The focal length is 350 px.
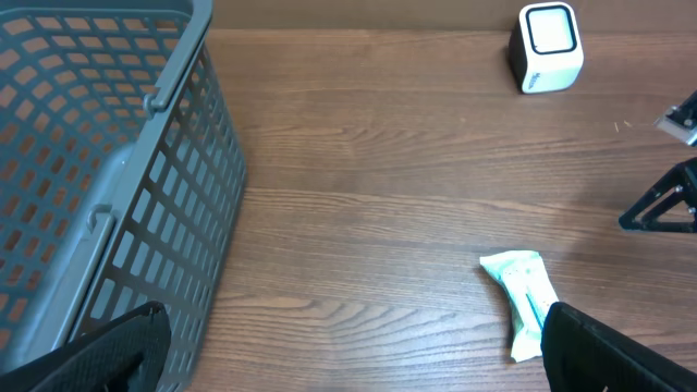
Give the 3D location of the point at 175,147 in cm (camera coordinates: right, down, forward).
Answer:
(-15.3, -4.3, 31.0)

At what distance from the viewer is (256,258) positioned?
49.6cm

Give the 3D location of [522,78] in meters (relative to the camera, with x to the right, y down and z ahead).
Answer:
(0.287, -0.197, 0.586)

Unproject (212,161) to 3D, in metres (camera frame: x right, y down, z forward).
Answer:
(-0.153, -0.039, 0.394)

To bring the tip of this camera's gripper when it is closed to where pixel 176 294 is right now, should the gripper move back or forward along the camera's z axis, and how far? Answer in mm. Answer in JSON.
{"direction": "forward", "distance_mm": 248}

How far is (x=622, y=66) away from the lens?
0.616m

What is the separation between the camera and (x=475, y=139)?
1.853 feet

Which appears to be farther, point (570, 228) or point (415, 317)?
point (570, 228)

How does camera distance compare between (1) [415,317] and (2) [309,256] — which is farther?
(2) [309,256]

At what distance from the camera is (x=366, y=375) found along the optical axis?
421mm

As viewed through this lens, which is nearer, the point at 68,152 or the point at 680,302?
the point at 680,302

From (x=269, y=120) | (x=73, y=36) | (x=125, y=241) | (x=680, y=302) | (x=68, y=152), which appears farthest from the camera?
(x=269, y=120)

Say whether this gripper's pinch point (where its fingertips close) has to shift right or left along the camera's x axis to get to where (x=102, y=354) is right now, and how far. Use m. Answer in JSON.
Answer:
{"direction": "left", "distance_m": 0.049}

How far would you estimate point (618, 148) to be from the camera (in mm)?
540

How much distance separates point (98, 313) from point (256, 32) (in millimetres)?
634

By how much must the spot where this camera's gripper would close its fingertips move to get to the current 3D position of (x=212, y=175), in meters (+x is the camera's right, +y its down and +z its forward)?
(-0.154, -0.058, 0.304)

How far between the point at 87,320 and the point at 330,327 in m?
0.281

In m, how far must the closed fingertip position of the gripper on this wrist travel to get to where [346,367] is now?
0.373

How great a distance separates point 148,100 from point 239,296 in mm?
287

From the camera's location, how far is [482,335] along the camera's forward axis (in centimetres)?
43.2

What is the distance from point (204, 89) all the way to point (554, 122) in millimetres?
526

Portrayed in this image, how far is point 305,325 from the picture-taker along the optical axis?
451mm

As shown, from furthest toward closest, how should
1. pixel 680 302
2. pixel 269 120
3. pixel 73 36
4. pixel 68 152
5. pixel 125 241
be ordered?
pixel 269 120 > pixel 68 152 > pixel 680 302 > pixel 73 36 > pixel 125 241

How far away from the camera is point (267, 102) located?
0.629 m

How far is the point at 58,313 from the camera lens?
199 millimetres

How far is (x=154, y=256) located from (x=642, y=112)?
0.721 m

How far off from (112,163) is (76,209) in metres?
0.090
